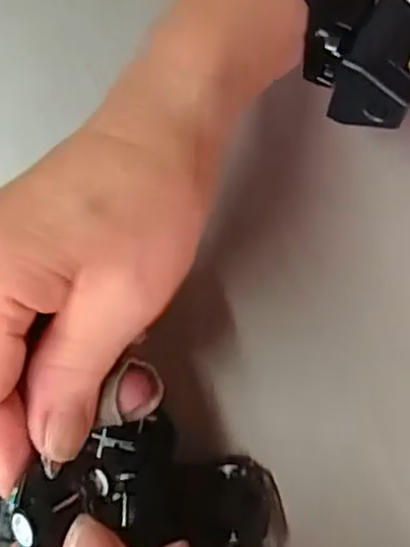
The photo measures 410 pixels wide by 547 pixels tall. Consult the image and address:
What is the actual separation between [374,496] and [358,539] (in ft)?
0.05

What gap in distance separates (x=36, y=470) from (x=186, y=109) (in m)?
0.11

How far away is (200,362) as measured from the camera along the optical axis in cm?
27.8

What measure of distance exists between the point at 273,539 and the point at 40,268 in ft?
0.49

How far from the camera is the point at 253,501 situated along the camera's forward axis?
0.856 ft

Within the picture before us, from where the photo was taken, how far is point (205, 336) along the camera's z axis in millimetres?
279

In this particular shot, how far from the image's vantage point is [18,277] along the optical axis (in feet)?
0.57

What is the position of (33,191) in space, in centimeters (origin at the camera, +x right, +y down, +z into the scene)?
(-4.8, -2.3, 17.8)

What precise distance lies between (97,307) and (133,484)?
94 millimetres

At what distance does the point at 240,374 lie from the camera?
0.914ft

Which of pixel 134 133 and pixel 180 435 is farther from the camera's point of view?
pixel 180 435

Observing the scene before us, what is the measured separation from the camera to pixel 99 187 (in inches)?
7.05

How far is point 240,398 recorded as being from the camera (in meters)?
0.28

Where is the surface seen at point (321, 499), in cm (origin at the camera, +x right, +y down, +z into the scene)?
(4.6, 8.5, 27.4)

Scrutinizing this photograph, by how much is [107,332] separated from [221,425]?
9.9cm

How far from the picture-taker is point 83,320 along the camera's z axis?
191mm

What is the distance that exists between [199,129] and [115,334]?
0.216 feet

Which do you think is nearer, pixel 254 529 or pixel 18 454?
pixel 18 454

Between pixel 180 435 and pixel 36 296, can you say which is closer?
pixel 36 296

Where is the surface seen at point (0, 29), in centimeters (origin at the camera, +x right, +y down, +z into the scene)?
(-10.3, -12.3, 30.8)

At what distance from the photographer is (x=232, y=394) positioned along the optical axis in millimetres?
277
